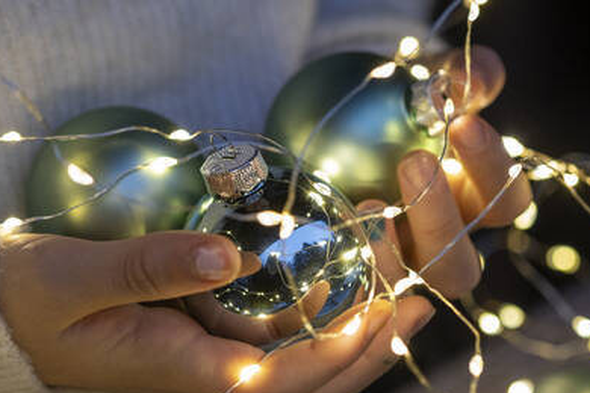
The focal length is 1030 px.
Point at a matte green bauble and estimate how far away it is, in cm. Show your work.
Position in the image: (103, 168)
Opposite edges: (27, 185), (197, 171)
Apparent size = √((197 − 27)² + (185 − 171)²) = 171 px
True size ≈ 6.2 cm
Distance = focal length × true size ÷ apparent size = 1030 × 6.2 ÷ 171 = 37.3 cm
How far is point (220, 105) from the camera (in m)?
0.463
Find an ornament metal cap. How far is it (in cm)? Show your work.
Position in the image: (235, 171)
Opposite edges: (204, 179), (265, 164)
Apparent size = √((265 − 204)² + (179 − 164)²) = 63 px
True size ≈ 2.0 cm
Distance = focal length × true size ÷ apparent size = 1030 × 2.0 ÷ 63 = 32.7 cm
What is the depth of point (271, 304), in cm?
35.1
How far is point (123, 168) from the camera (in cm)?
37.3
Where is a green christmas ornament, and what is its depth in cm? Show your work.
Position in the image: (354, 124)
Opposite edges: (277, 97), (439, 151)
Apparent size = √((439 − 277)² + (151 − 97)²) = 171 px
True size ≈ 6.5 cm
Distance = focal length × true size ÷ apparent size = 1030 × 6.5 ÷ 171 = 39.2 cm
